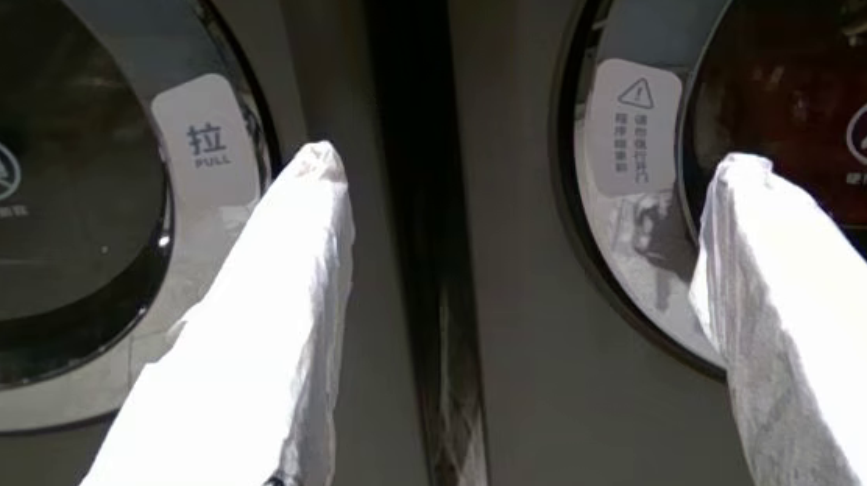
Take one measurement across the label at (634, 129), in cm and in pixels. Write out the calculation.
Actual size ≈ 5.6 cm
Edge pixels: (586, 126), (676, 132)
Size in the image = √((676 − 586)² + (132 − 126)²) = 90 px
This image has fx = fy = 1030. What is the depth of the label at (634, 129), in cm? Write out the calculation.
Distance from the camera = focal length × actual size / size in the image = 1030 × 5.6 / 90 = 64.1 cm
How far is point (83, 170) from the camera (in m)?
0.69
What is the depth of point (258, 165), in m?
0.69
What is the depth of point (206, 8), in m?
0.60
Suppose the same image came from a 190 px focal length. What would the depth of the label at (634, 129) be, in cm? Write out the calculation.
Distance from the camera = focal length × actual size / size in the image = 190 × 5.6 / 90 = 11.8 cm
